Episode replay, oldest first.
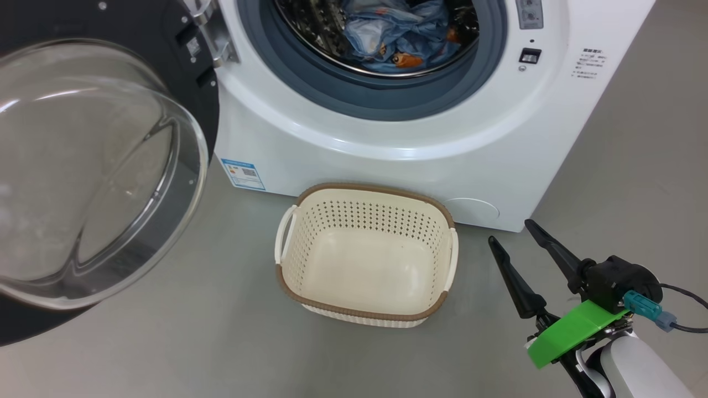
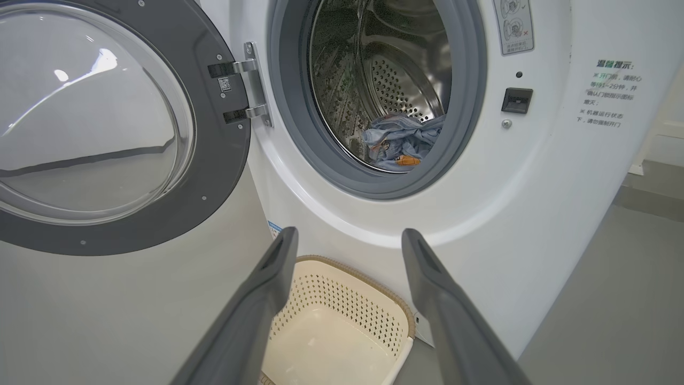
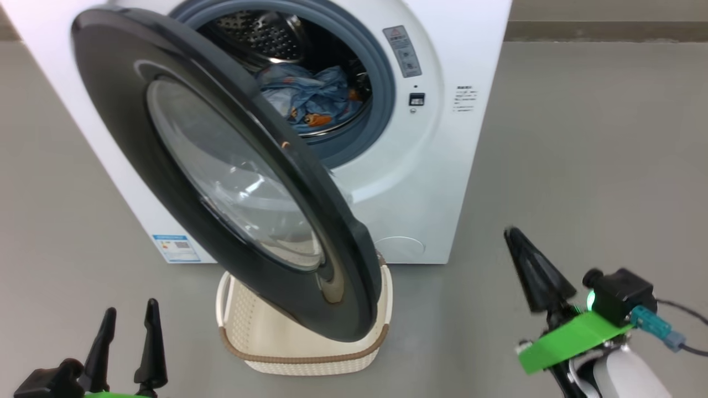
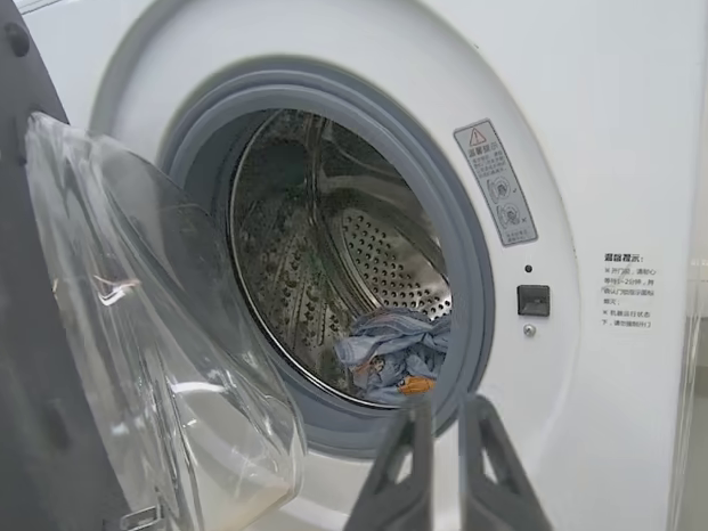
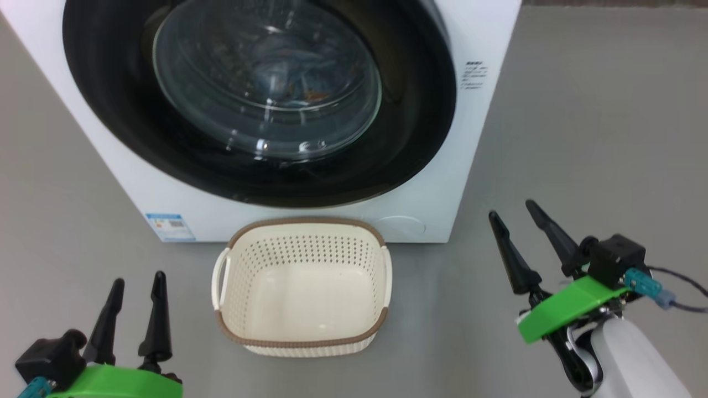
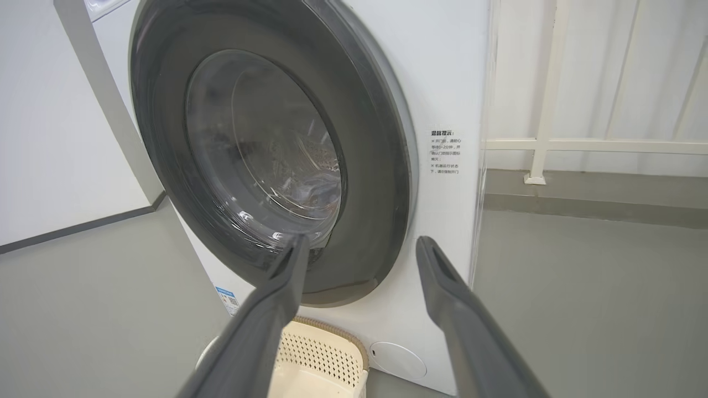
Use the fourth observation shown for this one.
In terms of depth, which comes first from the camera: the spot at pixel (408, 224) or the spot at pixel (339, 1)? the spot at pixel (339, 1)
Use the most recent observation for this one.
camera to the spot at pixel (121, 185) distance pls around 145.6 cm
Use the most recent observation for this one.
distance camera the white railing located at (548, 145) around 94.1 cm
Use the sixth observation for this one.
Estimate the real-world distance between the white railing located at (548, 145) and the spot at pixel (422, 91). around 92.0 cm
